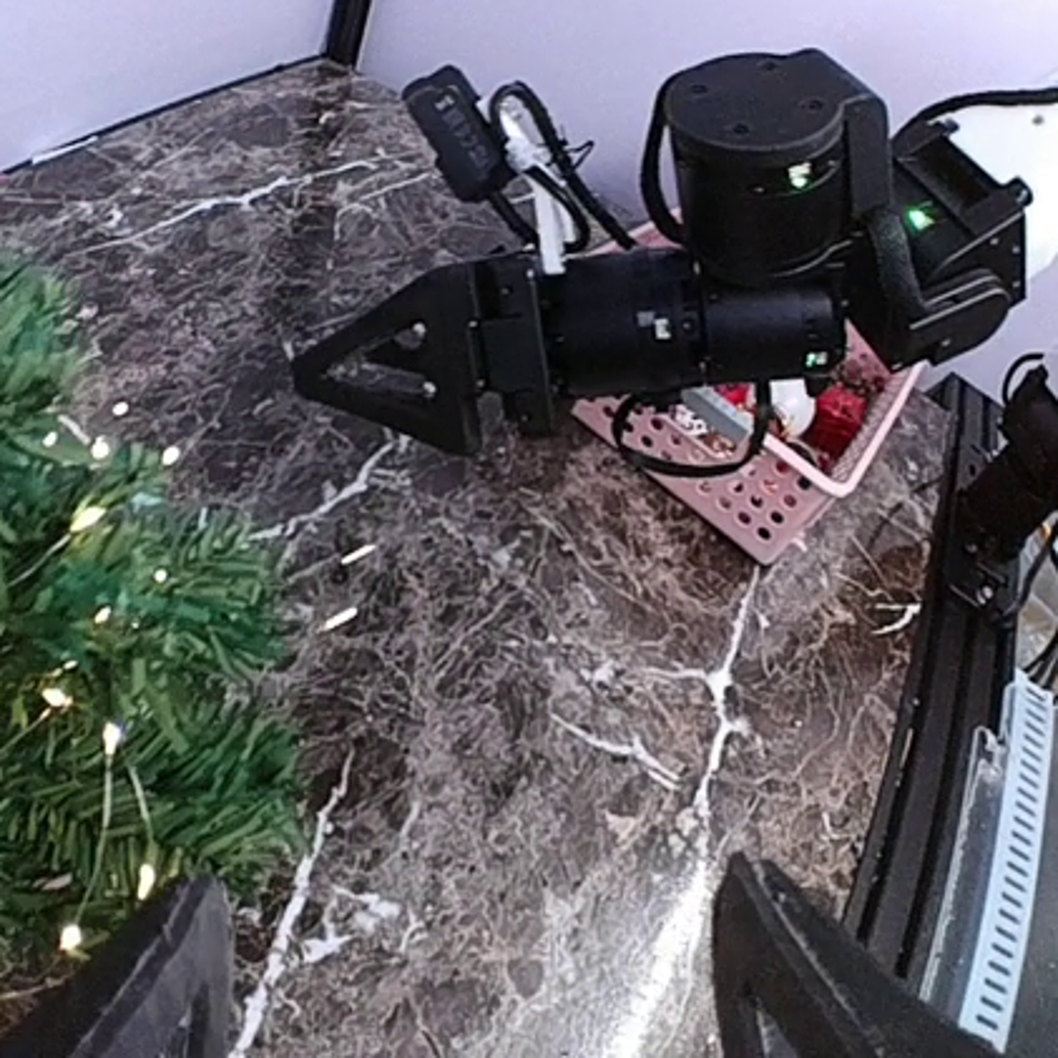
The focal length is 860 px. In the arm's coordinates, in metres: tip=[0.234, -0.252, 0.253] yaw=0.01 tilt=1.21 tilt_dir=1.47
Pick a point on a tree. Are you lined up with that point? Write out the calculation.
Tree: pixel (81, 619)
Spot straight below the gripper: (291, 1056)
Error right in the picture ≈ -0.061 m
Error up in the picture ≈ 0.054 m
Picture right, in the arm's axes = (cos(yaw), sin(yaw)) = (cos(0.01), sin(0.01)) = (1.000, 0.010)
Picture up, in the arm's axes = (-sin(yaw), cos(yaw)) = (-0.010, 1.000)
Move = error right × picture right + error up × picture up = -0.061 × (1.000, 0.010) + 0.054 × (-0.010, 1.000) = (-0.062, 0.053) m
Target = tip + move = (0.234, -0.252) + (-0.062, 0.053) = (0.172, -0.199) m
Distance to move = √((-0.062)² + 0.053²) = 0.082 m
Lined up (within 0.02 m)? 0.082 ≥ 0.02, so no
